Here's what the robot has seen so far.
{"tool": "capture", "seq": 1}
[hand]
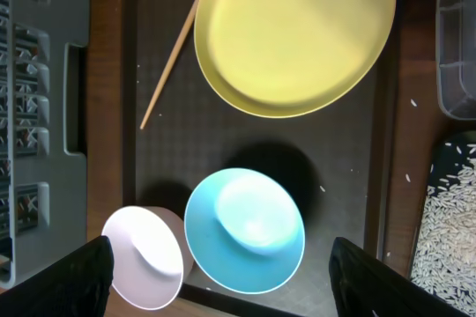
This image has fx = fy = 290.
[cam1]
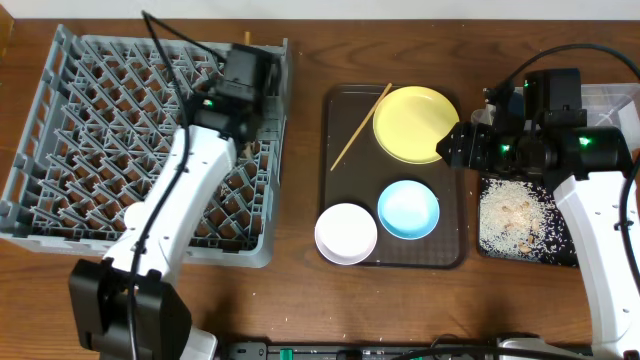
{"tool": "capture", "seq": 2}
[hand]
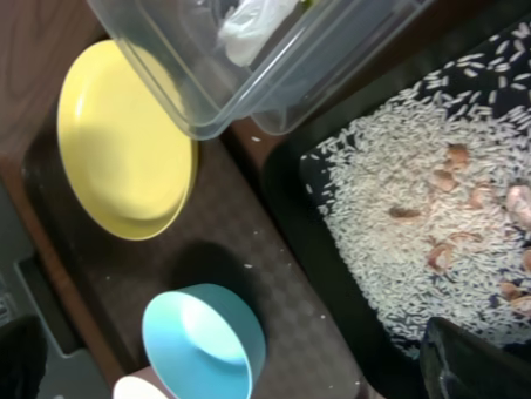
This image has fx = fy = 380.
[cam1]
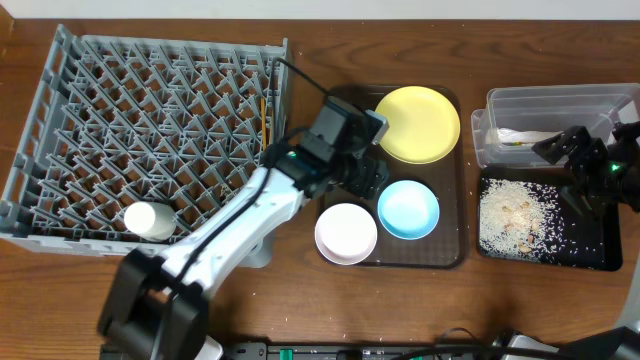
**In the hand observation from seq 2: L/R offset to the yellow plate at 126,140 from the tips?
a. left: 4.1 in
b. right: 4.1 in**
a

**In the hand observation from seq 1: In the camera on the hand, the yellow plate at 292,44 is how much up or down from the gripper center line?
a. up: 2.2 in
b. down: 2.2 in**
a

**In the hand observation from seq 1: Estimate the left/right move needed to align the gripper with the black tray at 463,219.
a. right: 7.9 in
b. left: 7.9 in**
a

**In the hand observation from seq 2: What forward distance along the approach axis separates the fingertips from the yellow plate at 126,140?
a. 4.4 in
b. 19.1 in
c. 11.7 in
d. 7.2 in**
c

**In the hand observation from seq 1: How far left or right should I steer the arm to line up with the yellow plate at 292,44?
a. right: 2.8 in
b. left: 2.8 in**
a

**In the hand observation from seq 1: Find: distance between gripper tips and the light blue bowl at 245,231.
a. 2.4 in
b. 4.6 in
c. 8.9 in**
c

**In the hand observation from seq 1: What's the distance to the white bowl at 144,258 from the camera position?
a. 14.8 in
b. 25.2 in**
a

